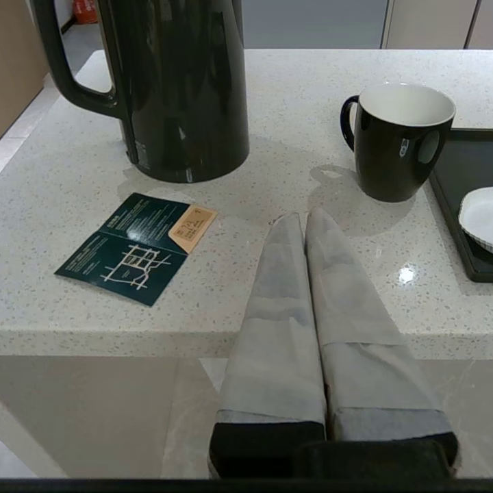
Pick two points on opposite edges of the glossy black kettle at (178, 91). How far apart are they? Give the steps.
Real span ≈ 18.3 cm
Endpoints: (60, 91), (245, 91)
Span in pixels = 245 − 60 = 185 px
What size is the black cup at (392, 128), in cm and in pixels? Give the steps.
Real span ≈ 12.0 cm
Endpoints: (370, 196), (407, 84)
Span in pixels = √((407 − 370)² + (196 − 84)²) = 118 px
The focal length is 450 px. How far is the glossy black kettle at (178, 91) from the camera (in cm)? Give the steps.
Distance = focal length × real span ÷ span in pixels = 450 × 18.3 ÷ 185 = 44.5 cm
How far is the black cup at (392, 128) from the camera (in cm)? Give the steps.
Distance = focal length × real span ÷ span in pixels = 450 × 12.0 ÷ 118 = 45.8 cm
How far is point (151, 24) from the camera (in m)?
0.386
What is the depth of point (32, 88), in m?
2.520
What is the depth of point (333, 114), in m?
0.607
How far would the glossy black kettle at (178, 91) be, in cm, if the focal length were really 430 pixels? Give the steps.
Distance = focal length × real span ÷ span in pixels = 430 × 18.3 ÷ 185 = 42.5 cm
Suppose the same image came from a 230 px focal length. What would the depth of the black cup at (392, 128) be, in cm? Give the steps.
Distance = focal length × real span ÷ span in pixels = 230 × 12.0 ÷ 118 = 23.4 cm
